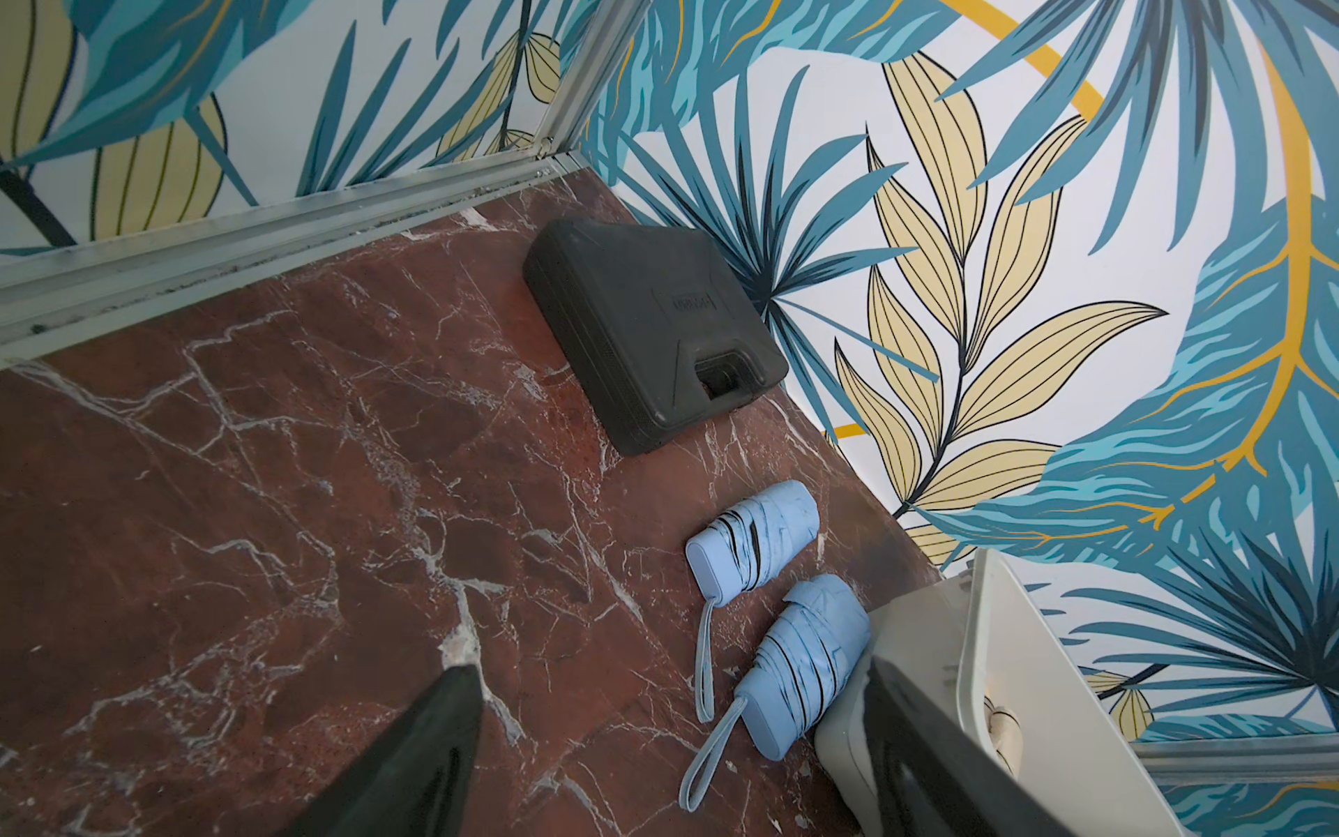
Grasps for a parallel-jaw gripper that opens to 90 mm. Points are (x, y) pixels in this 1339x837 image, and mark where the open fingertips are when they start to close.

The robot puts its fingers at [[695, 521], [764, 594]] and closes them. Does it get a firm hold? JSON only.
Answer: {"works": true}

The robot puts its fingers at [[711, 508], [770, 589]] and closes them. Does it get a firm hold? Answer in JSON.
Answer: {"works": true}

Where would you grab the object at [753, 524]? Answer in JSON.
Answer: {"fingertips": [[698, 513], [762, 601]]}

